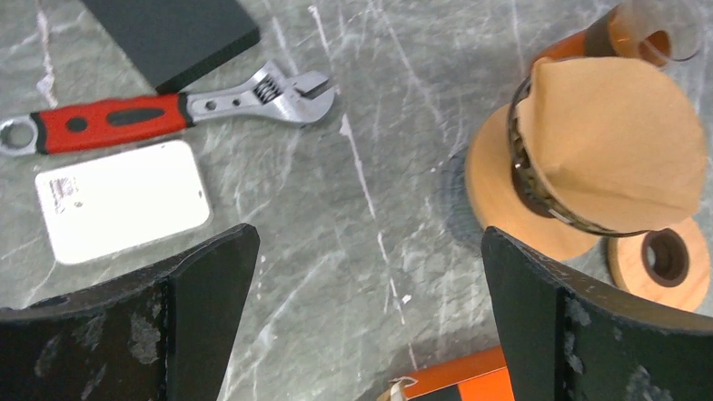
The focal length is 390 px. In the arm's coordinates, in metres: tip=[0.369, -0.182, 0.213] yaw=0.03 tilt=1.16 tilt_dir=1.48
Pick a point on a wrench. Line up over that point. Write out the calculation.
Wrench: pixel (113, 122)
Spot straight below the gripper: (314, 261)
Gap right in the picture ≈ -0.162 m
Gap up in the picture ≈ 0.100 m
Picture right, in the arm's axes = (cos(yaw), sin(yaw)) = (cos(0.03), sin(0.03)) = (1.000, 0.030)
Picture up, in the arm's axes = (-sin(yaw), cos(yaw)) = (-0.030, 1.000)
Move = gap right · picture right + gap up · picture up = -0.162 · (1.000, 0.030) + 0.100 · (-0.030, 1.000) = (-0.165, 0.095) m
Target = tip + move = (0.369, -0.182) + (-0.165, 0.095) = (0.204, -0.087) m
Length of the move = √((-0.165)² + 0.095²) = 0.190 m
Lined up to begin with (within 0.02 m)? 0.190 ≥ 0.02, so no
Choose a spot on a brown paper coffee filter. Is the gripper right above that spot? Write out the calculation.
Brown paper coffee filter: pixel (610, 129)
Spot straight below the gripper: (314, 261)
Gap right in the picture ≈ 0.153 m
Gap up in the picture ≈ 0.071 m
Picture right, in the arm's axes = (cos(yaw), sin(yaw)) = (cos(0.03), sin(0.03)) = (1.000, 0.030)
Picture up, in the arm's axes = (-sin(yaw), cos(yaw)) = (-0.030, 1.000)
Move = gap right · picture right + gap up · picture up = 0.153 · (1.000, 0.030) + 0.071 · (-0.030, 1.000) = (0.151, 0.076) m
Target = tip + move = (0.369, -0.182) + (0.151, 0.076) = (0.520, -0.106) m
Length of the move = √(0.151² + 0.076²) = 0.169 m
Lined up (within 0.02 m)? 0.169 ≥ 0.02, so no
